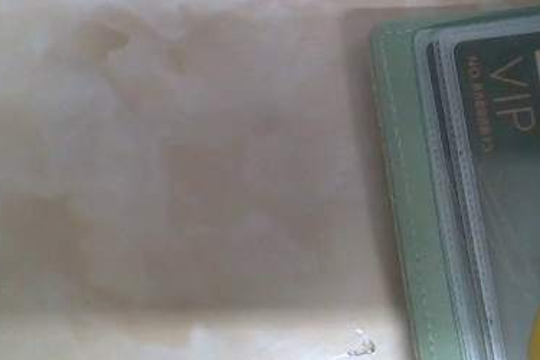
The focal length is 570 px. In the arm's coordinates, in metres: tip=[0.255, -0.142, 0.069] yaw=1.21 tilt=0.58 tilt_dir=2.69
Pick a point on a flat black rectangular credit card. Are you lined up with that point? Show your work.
Flat black rectangular credit card: at (529, 104)
Going straight down, the gripper lands at: (236, 272)
Offset right in the image ≈ 0.076 m
Offset up in the image ≈ 0.045 m
Image right, in the arm's axes = (cos(yaw), sin(yaw)) = (cos(1.21), sin(1.21)) = (0.353, 0.936)
Image up, in the arm's axes = (-sin(yaw), cos(yaw)) = (-0.936, 0.353)
Move = offset right × image right + offset up × image up = 0.076 × (0.353, 0.936) + 0.045 × (-0.936, 0.353) = (-0.015, 0.087) m
New position = tip + move = (0.255, -0.142) + (-0.015, 0.087) = (0.240, -0.055) m
Distance to move = √((-0.015)² + 0.087²) = 0.088 m
Lined up (within 0.02 m)? 0.088 ≥ 0.02, so no
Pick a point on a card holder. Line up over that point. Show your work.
Card holder: at (448, 271)
Going straight down, the gripper lands at: (236, 272)
Offset right in the image ≈ 0.055 m
Offset up in the image ≈ 0.002 m
Image right, in the arm's axes = (cos(yaw), sin(yaw)) = (cos(1.21), sin(1.21)) = (0.353, 0.936)
Image up, in the arm's axes = (-sin(yaw), cos(yaw)) = (-0.936, 0.353)
Move = offset right × image right + offset up × image up = 0.055 × (0.353, 0.936) + 0.002 × (-0.936, 0.353) = (0.018, 0.052) m
New position = tip + move = (0.255, -0.142) + (0.018, 0.052) = (0.273, -0.090) m
Distance to move = √(0.018² + 0.052²) = 0.055 m
Lined up before moving (within 0.02 m)? 0.055 ≥ 0.02, so no
